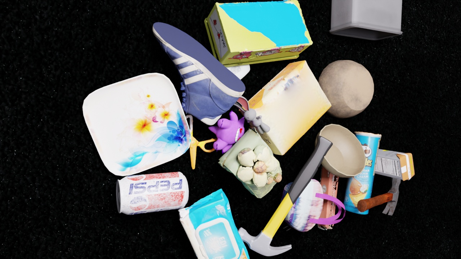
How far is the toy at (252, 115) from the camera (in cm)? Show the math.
Edges: (237, 99), (267, 132)
Real size parallel to the image plane ≈ 9.8 cm
Size in pixels = √((267 - 237)² + (132 - 99)²) = 45 px
Focal length ≈ 330 px
Distance from the camera = focal length · real size / size in pixels = 330 · 9.8 / 45 = 71.9 cm
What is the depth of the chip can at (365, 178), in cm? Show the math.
Edges: (368, 132), (355, 213)
Real size parallel to the image plane ≈ 23.4 cm
Size in pixels = √((368 - 355)² + (213 - 132)²) = 82 px
Distance from the camera = focal length · real size / size in pixels = 330 · 23.4 / 82 = 94.2 cm
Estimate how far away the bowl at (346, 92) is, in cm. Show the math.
Edges: (345, 60), (345, 118)
Real size parallel to the image plane ≈ 15.9 cm
Size in pixels = 118 - 60 = 58 px
Distance from the camera = focal length · real size / size in pixels = 330 · 15.9 / 58 = 90.5 cm
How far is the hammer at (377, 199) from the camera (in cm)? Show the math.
Edges: (357, 202), (397, 202)
Real size parallel to the image plane ≈ 11.2 cm
Size in pixels = 397 - 357 = 40 px
Distance from the camera = focal length · real size / size in pixels = 330 · 11.2 / 40 = 92.4 cm
